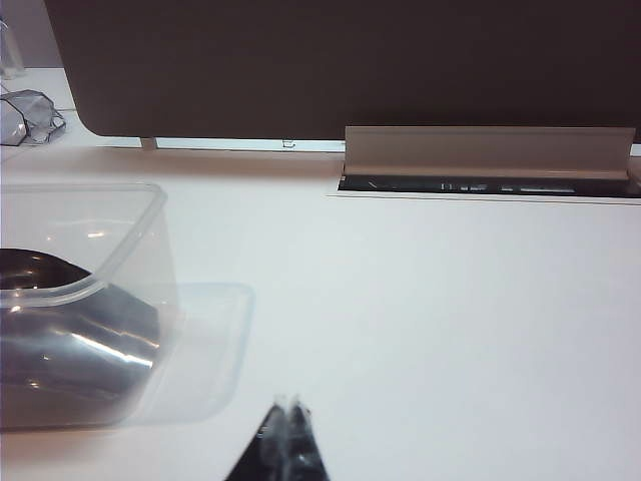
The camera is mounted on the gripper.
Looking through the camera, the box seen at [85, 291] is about 22.5 cm away.
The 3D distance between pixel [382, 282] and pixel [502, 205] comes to 21.1 cm.
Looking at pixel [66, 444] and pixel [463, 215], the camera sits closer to pixel [66, 444].
